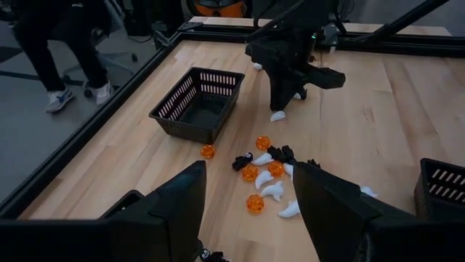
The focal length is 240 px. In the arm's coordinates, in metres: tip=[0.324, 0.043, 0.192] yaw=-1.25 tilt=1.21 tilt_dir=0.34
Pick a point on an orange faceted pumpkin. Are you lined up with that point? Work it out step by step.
Orange faceted pumpkin: at (251, 169)
Where the gripper would land if it went straight down: below the image
Offset right in the image ≈ 0.004 m
Offset up in the image ≈ 0.156 m
Image right, in the arm's axes = (cos(yaw), sin(yaw)) = (cos(-1.25), sin(-1.25)) = (0.315, -0.949)
Image up, in the arm's axes = (-sin(yaw), cos(yaw)) = (0.949, 0.315)
Move = offset right × image right + offset up × image up = 0.004 × (0.315, -0.949) + 0.156 × (0.949, 0.315) = (0.149, 0.045) m
Goal = tip + move = (0.324, 0.043) + (0.149, 0.045) = (0.473, 0.088) m
Distance to move = √(0.149² + 0.045²) = 0.156 m
Lined up (within 0.02 m)? 0.156 ≥ 0.02, so no
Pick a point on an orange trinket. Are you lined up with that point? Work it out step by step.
Orange trinket: at (256, 204)
Where the gripper would land if it went straight down: below the image
Offset right in the image ≈ 0.009 m
Offset up in the image ≈ 0.102 m
Image right, in the arm's axes = (cos(yaw), sin(yaw)) = (cos(-1.25), sin(-1.25)) = (0.315, -0.949)
Image up, in the arm's axes = (-sin(yaw), cos(yaw)) = (0.949, 0.315)
Move = offset right × image right + offset up × image up = 0.009 × (0.315, -0.949) + 0.102 × (0.949, 0.315) = (0.100, 0.024) m
Goal = tip + move = (0.324, 0.043) + (0.100, 0.024) = (0.424, 0.067) m
Distance to move = √(0.100² + 0.024²) = 0.103 m
Lined up (within 0.02 m)? 0.103 ≥ 0.02, so no
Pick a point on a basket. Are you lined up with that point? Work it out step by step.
Basket: at (191, 113)
Where the gripper would land if it went straight down: below the image
Offset right in the image ≈ -0.102 m
Offset up in the image ≈ 0.295 m
Image right, in the arm's axes = (cos(yaw), sin(yaw)) = (cos(-1.25), sin(-1.25)) = (0.315, -0.949)
Image up, in the arm's axes = (-sin(yaw), cos(yaw)) = (0.949, 0.315)
Move = offset right × image right + offset up × image up = -0.102 × (0.315, -0.949) + 0.295 × (0.949, 0.315) = (0.248, 0.190) m
Goal = tip + move = (0.324, 0.043) + (0.248, 0.190) = (0.572, 0.233) m
Distance to move = √(0.248² + 0.190²) = 0.312 m
Lined up (within 0.02 m)? 0.312 ≥ 0.02, so no
